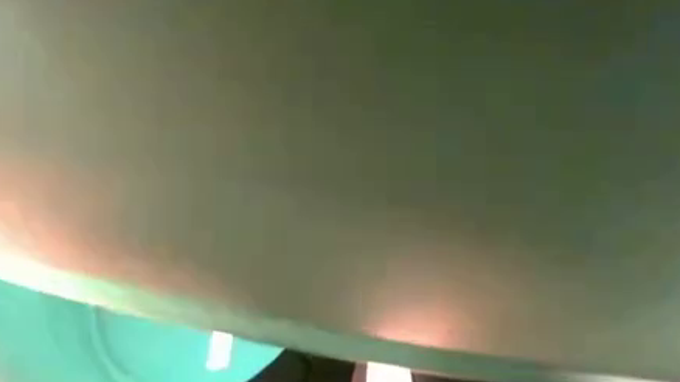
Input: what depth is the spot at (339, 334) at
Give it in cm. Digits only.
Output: 5
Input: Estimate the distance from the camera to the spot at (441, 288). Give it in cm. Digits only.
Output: 5
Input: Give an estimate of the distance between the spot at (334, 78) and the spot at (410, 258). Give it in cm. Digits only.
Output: 2
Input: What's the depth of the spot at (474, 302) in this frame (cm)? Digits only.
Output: 5
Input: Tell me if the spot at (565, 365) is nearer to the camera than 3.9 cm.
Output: no
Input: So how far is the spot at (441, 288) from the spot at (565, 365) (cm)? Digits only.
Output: 2
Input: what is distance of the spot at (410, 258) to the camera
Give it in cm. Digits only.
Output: 5
